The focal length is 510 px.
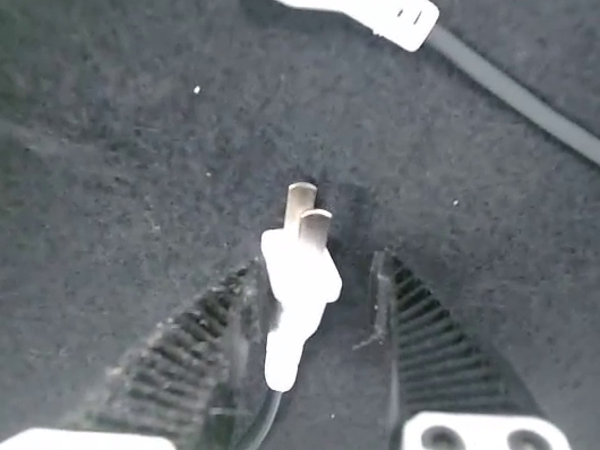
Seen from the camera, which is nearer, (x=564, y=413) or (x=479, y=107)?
(x=479, y=107)

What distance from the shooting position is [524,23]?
10.3 centimetres

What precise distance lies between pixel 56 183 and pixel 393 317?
0.082 metres

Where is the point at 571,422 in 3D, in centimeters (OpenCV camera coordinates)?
(7.7, 5.6, 14.3)

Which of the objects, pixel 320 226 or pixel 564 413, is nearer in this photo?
pixel 320 226

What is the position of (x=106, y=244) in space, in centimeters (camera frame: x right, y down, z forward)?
(-4.6, 0.5, 12.6)

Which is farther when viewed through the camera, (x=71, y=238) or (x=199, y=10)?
(x=71, y=238)

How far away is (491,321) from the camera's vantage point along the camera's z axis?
0.428 feet

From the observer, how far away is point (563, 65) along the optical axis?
0.105m

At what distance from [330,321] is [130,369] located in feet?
0.177

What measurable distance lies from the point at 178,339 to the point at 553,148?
3.56 inches

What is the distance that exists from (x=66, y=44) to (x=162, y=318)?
6.8cm

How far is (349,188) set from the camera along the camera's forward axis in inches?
4.65

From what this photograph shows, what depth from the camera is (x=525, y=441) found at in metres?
0.077

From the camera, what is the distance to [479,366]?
9.1 cm

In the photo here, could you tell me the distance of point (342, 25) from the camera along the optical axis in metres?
0.105

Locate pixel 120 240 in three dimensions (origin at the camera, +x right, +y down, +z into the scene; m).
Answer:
(-0.043, 0.004, 0.126)

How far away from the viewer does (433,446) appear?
0.251 feet

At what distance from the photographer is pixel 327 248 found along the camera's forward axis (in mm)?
124

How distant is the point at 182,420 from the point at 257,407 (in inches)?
2.42
